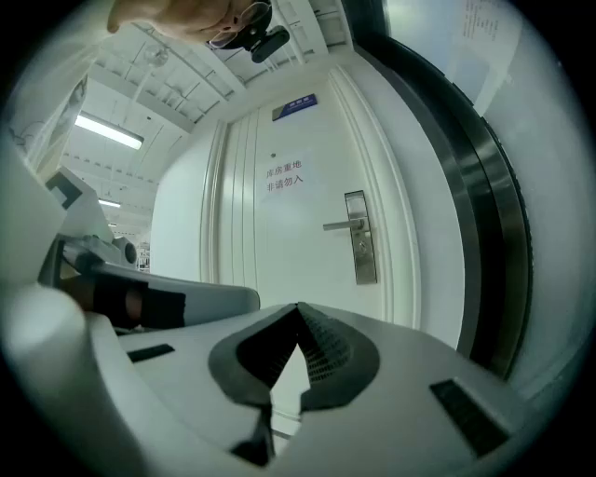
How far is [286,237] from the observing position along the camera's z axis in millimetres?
584

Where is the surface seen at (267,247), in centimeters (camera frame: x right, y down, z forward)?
(-13.5, 4.6, 61.4)

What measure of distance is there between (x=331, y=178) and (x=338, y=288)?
425 millimetres

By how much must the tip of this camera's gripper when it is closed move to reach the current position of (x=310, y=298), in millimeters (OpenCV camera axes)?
(54, 185, 408)

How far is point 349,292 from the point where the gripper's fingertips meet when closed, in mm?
427

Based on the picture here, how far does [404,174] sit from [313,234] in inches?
15.56

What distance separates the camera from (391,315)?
1.207ft

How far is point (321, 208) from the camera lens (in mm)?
538

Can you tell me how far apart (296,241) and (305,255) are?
0.07 m

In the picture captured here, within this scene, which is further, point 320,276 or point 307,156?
point 307,156

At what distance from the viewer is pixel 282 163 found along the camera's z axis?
25.10 inches

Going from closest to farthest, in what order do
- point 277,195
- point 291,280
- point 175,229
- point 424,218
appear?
point 424,218
point 291,280
point 277,195
point 175,229

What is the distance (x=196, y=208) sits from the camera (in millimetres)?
824

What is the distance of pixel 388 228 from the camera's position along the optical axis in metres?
0.40

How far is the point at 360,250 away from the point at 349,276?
100 millimetres

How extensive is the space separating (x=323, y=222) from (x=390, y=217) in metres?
0.24

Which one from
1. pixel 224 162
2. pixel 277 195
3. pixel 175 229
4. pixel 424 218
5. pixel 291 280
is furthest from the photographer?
pixel 175 229

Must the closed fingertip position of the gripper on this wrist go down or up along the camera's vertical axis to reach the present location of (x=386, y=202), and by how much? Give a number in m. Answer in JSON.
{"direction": "up", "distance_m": 0.166}

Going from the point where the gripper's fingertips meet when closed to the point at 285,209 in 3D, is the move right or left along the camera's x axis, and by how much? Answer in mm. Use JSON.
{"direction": "left", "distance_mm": 49}

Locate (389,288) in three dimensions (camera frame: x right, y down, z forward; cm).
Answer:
(29.0, 16.3, 38.5)

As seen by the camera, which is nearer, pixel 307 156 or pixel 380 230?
pixel 380 230

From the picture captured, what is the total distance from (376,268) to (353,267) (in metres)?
0.08

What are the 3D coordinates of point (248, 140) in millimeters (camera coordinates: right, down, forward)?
(-321, -621, 770)

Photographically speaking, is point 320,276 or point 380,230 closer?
point 380,230

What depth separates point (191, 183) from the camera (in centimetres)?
91.7

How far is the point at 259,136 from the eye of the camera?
73.4 cm

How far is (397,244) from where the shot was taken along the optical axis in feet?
1.26
